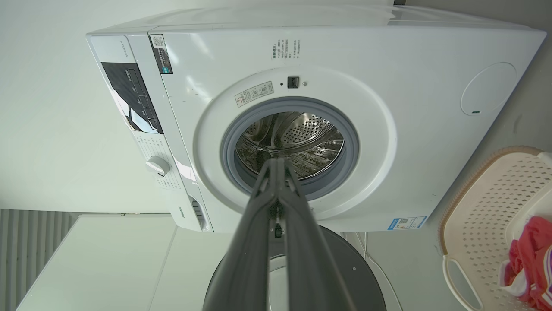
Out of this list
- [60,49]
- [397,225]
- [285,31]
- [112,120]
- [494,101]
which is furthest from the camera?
[112,120]

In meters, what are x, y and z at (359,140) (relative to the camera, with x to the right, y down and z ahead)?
(0.200, -0.034, 0.503)

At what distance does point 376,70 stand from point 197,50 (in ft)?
1.026

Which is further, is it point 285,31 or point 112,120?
point 112,120

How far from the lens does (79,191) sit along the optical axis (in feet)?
4.536

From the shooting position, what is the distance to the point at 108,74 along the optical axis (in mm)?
391

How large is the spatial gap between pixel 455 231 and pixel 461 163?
0.589ft

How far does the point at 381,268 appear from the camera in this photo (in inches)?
42.35

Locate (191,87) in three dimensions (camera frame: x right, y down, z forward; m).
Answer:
(-0.153, -0.126, 0.397)

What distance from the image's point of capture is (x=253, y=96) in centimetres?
43.0

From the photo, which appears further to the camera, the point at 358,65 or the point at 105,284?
the point at 105,284

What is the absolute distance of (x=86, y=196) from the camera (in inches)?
56.41

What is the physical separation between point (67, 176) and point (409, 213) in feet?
5.988

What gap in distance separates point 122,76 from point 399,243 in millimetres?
1106

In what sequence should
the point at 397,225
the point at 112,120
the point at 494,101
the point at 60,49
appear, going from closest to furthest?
the point at 494,101 → the point at 397,225 → the point at 60,49 → the point at 112,120

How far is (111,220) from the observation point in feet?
4.936

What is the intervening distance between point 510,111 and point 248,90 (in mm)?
572

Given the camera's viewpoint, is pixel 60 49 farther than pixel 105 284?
No

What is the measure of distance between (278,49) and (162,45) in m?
0.192

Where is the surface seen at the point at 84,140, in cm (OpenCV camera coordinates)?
(-103.9, -7.8, 115.0)

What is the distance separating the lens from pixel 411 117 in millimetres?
443

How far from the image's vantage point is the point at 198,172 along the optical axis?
0.537 metres

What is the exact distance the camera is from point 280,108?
447 mm
